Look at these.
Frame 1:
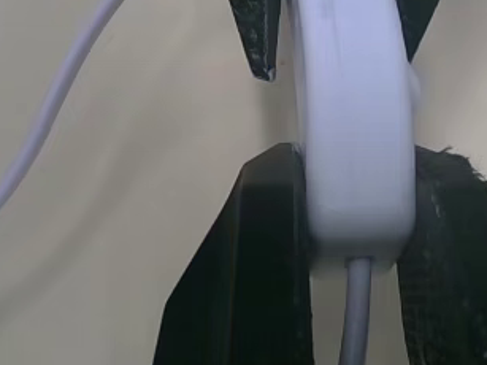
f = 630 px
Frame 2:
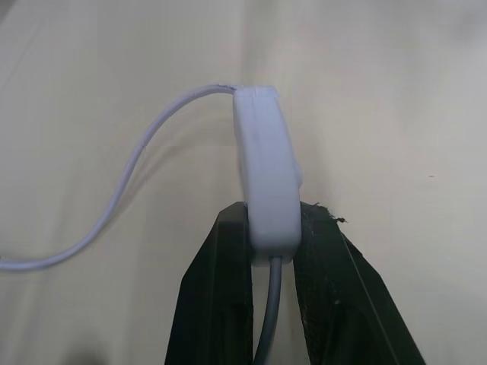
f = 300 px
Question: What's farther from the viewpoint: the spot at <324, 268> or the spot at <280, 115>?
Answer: the spot at <280, 115>

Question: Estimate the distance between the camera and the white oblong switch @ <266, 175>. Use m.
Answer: 0.080 m

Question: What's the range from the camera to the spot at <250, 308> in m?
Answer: 0.064 m

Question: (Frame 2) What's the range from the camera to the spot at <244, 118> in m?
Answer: 0.091 m

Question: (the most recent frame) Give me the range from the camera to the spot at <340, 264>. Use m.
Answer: 0.065 m

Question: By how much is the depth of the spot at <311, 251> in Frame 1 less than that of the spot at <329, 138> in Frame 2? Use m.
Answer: 0.075 m

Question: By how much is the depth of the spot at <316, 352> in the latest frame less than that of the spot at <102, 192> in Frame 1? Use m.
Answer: 0.114 m

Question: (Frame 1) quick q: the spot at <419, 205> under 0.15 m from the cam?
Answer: yes

